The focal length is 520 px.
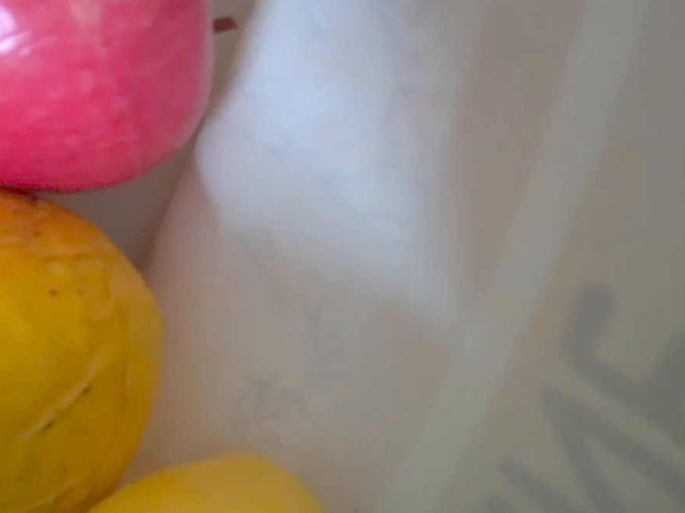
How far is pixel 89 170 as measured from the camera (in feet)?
0.294

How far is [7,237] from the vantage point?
0.262 ft

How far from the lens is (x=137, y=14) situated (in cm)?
7.7

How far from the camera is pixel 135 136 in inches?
3.48

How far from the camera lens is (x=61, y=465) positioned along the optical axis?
0.082 meters

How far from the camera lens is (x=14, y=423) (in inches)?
2.93

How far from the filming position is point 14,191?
0.294 ft

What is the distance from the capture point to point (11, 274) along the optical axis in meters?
0.077

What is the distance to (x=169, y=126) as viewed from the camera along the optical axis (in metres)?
0.094
